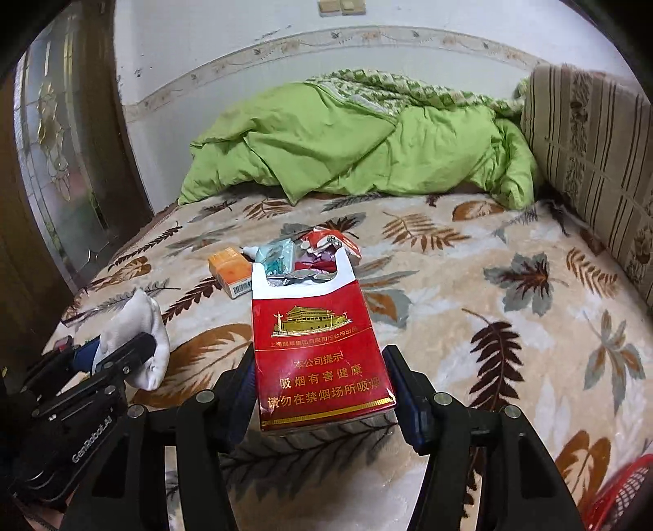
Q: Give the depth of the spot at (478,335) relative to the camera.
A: The camera is 21.7 cm from the spot at (478,335).
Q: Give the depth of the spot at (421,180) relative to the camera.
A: The camera is 52.9 cm from the spot at (421,180).
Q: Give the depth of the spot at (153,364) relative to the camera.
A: The camera is 14.8 cm from the spot at (153,364).
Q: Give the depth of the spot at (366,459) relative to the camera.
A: The camera is 14.6 cm from the spot at (366,459).
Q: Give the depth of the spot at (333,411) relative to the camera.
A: The camera is 8.6 cm from the spot at (333,411).
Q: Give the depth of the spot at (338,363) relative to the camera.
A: The camera is 9.9 cm from the spot at (338,363).
